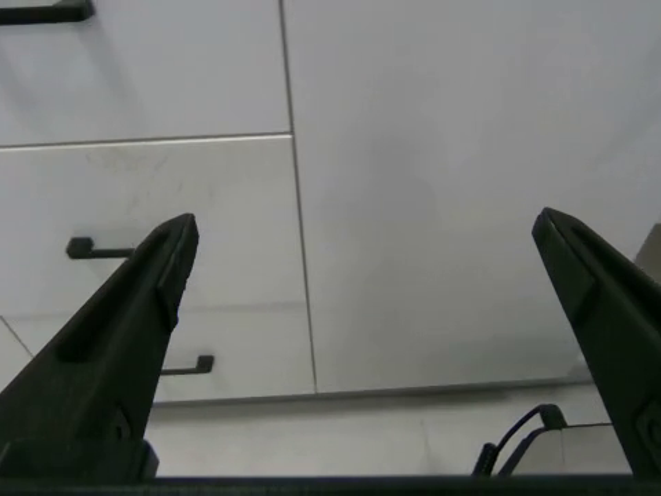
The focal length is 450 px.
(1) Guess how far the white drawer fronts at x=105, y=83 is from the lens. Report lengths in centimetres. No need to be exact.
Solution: around 36 cm
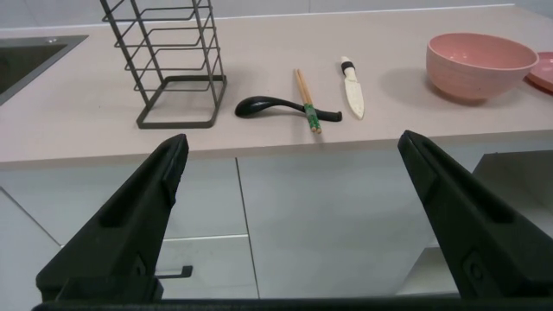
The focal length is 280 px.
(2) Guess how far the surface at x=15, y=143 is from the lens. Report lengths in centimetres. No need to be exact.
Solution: around 42 cm
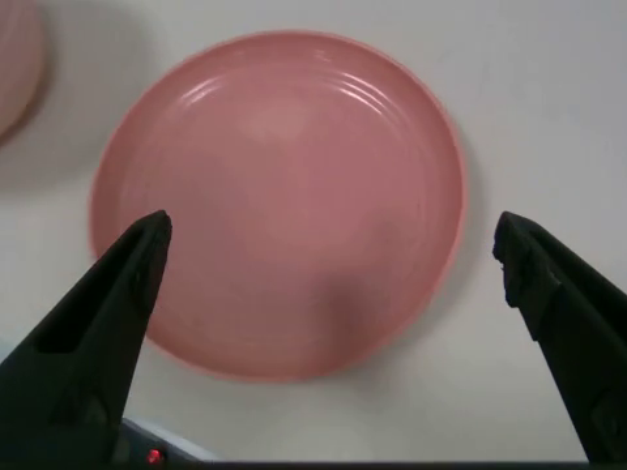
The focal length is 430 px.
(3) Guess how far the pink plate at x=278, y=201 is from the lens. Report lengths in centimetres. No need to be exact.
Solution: around 21 cm
